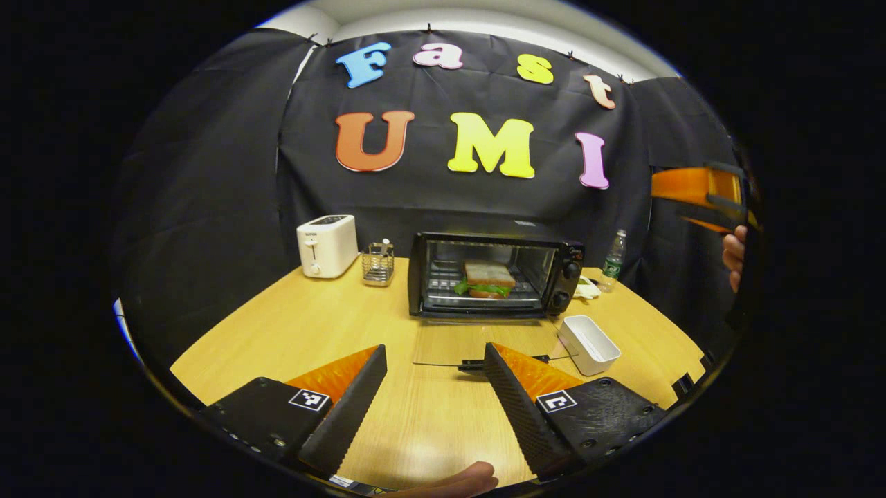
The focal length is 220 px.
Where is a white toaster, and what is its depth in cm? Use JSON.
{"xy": [327, 234], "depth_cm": 48.6}
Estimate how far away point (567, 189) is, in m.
0.74
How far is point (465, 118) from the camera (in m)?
0.68
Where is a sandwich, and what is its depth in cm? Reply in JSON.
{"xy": [487, 281], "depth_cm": 41.1}
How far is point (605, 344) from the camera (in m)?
0.28
